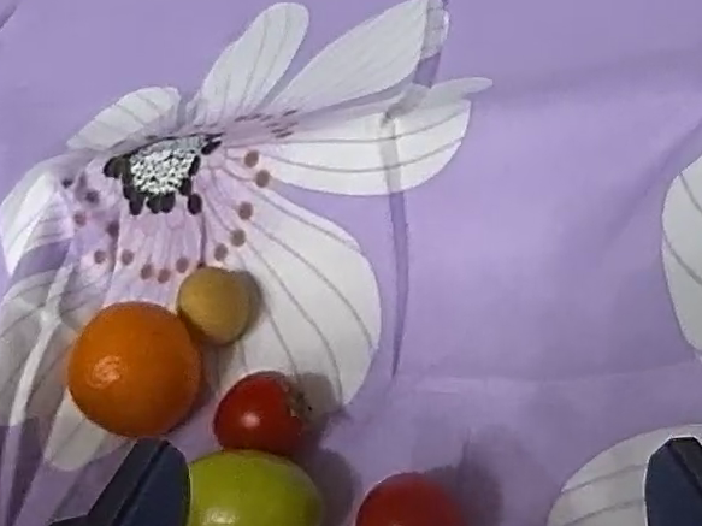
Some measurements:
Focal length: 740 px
Compared with the green fruit located at (252,503), which side is the orange located at (131,367) on in the image, left or right?
Options: right | left

left

What should the robot do to move the small brown-yellow round fruit located at (218,301) to where the orange located at (131,367) is? Give the distances along the camera's left/right, up/down and forward/back.
Options: 0.8 inches to the left, 0.7 inches down, 1.1 inches back | 0.8 inches to the right, 0.7 inches down, 1.1 inches back

0.8 inches to the left, 0.7 inches down, 1.1 inches back

In the robot's view, is the small brown-yellow round fruit located at (218,301) narrower than 1.5 inches?
Options: Yes | No

Yes

